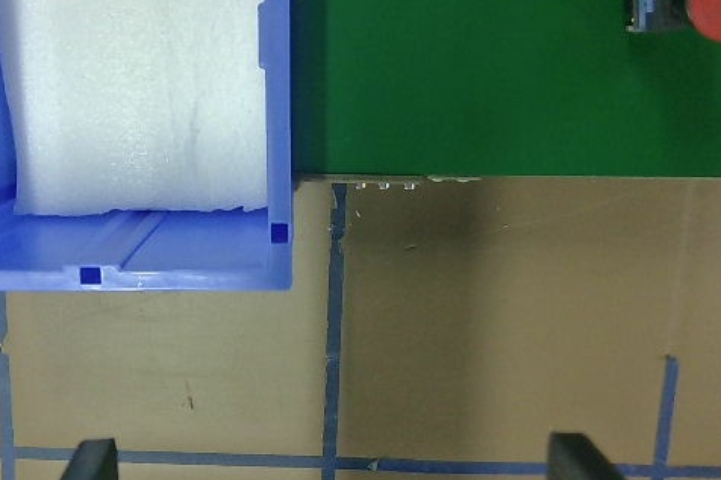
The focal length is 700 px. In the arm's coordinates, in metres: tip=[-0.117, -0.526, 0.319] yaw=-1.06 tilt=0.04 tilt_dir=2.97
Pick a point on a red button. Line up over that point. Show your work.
Red button: at (711, 0)
Going straight down, the gripper lands at: (306, 215)
Offset right in the image ≈ 0.181 m
Offset up in the image ≈ 0.120 m
Image right, in the arm's axes = (cos(yaw), sin(yaw)) = (cos(-1.06), sin(-1.06)) = (0.489, -0.872)
Image up, in the arm's axes = (-sin(yaw), cos(yaw)) = (0.872, 0.489)
Move = offset right × image right + offset up × image up = 0.181 × (0.489, -0.872) + 0.120 × (0.872, 0.489) = (0.193, -0.099) m
Goal = tip + move = (-0.117, -0.526) + (0.193, -0.099) = (0.076, -0.625) m
Distance to move = √(0.193² + (-0.099)²) = 0.217 m
Lined up already (within 0.02 m)? 0.217 ≥ 0.02, so no
